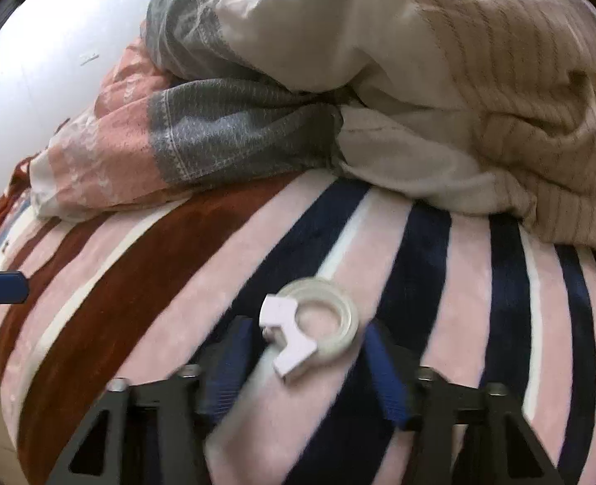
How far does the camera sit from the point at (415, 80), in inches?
About 5.0 in.
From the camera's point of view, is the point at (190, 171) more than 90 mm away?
yep
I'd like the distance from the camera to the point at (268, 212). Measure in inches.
7.3 in, roughly.
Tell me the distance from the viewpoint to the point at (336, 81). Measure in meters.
Around 0.166 m.
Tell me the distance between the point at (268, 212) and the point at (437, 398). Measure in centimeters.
15.7 cm
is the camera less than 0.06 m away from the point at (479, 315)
nope
